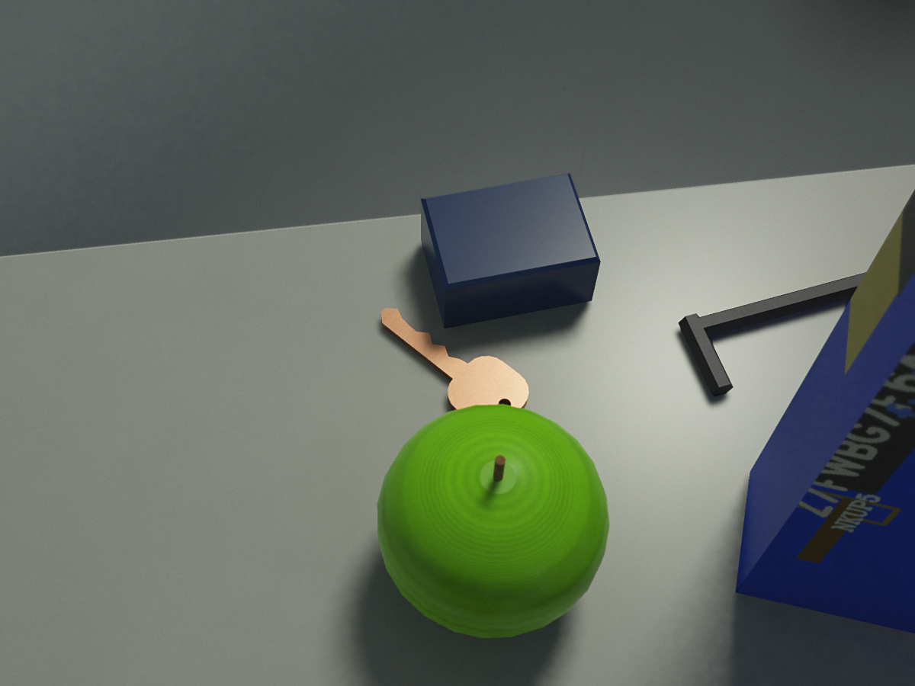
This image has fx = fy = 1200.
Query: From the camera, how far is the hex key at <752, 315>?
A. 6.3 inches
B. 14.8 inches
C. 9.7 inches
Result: B
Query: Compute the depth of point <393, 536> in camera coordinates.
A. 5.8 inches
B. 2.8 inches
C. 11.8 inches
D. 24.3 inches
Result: C
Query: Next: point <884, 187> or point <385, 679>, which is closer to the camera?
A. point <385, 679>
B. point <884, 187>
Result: A
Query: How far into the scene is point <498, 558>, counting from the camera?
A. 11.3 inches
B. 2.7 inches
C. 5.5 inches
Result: A
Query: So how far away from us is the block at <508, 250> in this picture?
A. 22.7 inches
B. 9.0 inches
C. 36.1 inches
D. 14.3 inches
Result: D
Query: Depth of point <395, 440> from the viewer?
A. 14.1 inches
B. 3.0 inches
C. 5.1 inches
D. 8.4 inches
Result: A
